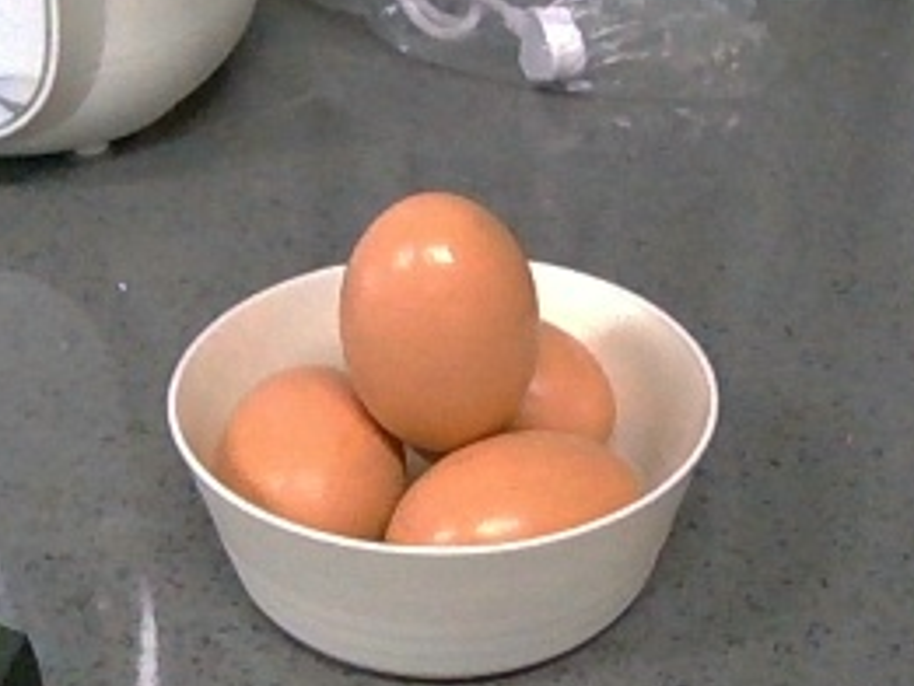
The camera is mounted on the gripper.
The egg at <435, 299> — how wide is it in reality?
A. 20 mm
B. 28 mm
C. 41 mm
C
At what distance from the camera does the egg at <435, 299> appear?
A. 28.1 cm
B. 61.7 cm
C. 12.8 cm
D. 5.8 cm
A
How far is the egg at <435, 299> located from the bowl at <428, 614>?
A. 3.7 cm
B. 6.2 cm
B
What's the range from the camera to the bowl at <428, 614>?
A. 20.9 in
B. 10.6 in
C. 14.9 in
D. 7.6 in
B
